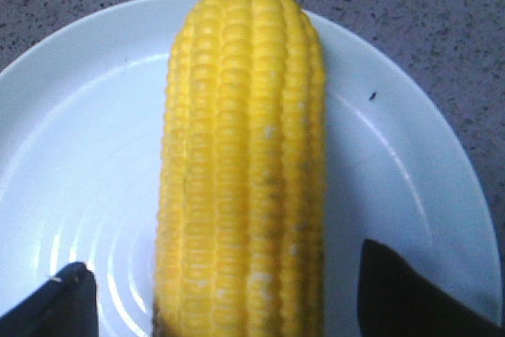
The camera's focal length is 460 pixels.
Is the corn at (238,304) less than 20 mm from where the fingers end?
yes

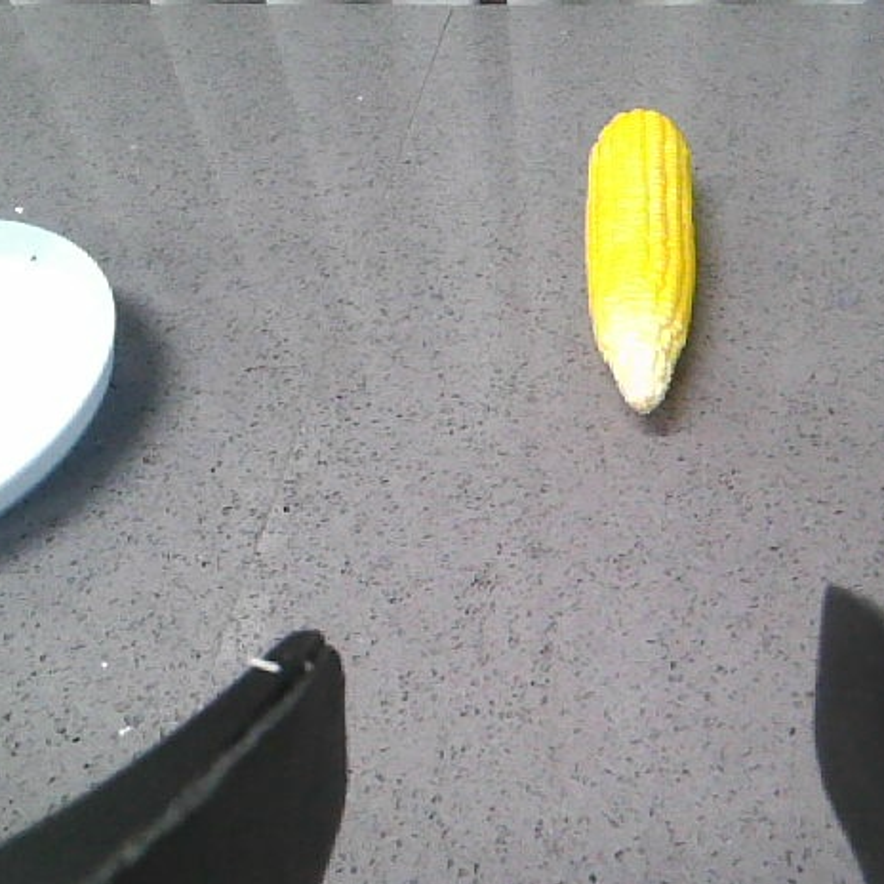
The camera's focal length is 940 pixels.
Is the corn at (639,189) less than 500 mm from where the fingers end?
yes

